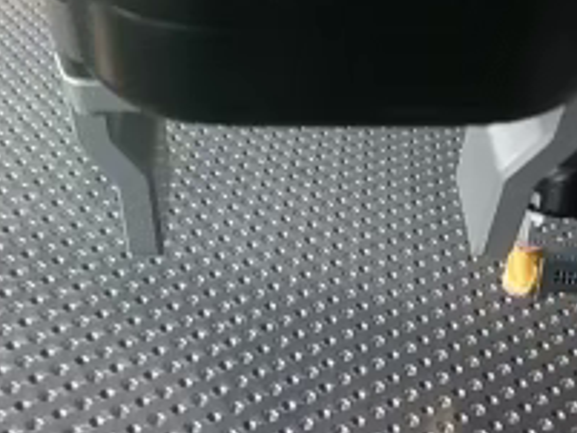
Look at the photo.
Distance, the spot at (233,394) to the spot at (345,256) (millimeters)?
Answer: 162
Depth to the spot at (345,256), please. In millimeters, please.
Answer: 620
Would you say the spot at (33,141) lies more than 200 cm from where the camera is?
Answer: No.
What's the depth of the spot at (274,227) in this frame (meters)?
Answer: 0.631
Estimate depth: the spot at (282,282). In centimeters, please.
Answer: 58.3
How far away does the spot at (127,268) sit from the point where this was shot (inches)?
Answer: 22.2
